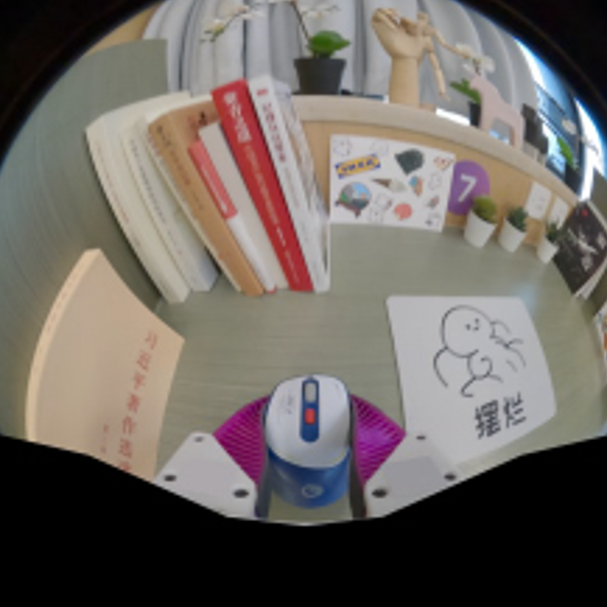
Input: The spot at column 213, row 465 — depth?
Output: Roughly 74 mm.
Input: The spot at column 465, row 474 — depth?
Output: Roughly 150 mm.
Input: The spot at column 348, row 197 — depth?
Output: Roughly 363 mm.
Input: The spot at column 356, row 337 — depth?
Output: Roughly 259 mm.
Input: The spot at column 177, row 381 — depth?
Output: Roughly 231 mm.
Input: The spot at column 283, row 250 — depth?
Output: Roughly 251 mm.
